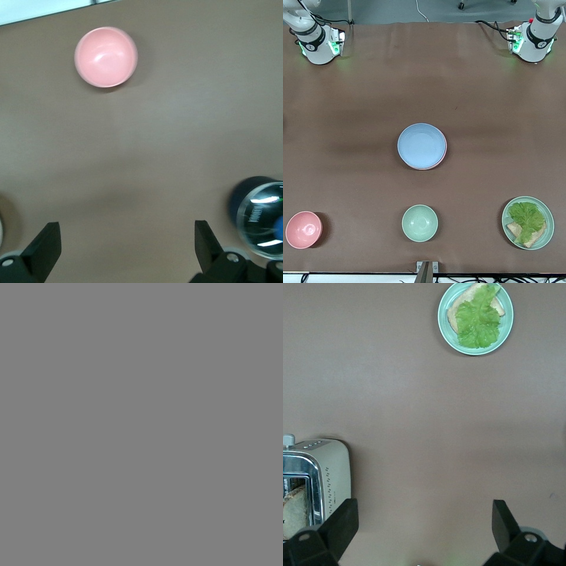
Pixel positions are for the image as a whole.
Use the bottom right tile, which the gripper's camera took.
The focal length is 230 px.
The camera's distance to point (455, 367) is greater than its distance to point (518, 531) by 53.0 centimetres.
The camera is separated from point (549, 443) by 64.9 centimetres.
In this image, the depth of point (526, 422) is roughly 64.6 centimetres.
From point (526, 422) to point (549, 443) it is 9.6 centimetres.
